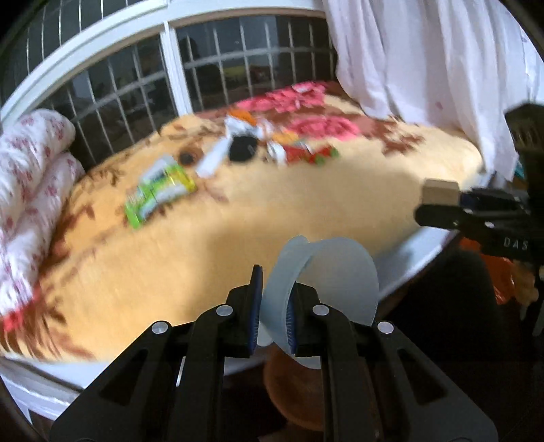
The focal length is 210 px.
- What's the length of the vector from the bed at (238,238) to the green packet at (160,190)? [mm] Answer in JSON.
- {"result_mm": 166}
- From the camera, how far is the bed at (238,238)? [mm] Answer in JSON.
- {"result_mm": 226}
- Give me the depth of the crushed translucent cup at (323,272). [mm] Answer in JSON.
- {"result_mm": 127}
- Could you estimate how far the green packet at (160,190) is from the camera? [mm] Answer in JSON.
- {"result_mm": 290}
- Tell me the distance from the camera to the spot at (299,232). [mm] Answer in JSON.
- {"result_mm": 220}
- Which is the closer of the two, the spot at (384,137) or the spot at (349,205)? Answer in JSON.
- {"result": "spot at (349,205)"}
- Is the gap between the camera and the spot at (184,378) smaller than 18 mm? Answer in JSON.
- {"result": false}
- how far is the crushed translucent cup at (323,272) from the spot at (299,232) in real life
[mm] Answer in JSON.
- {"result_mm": 96}
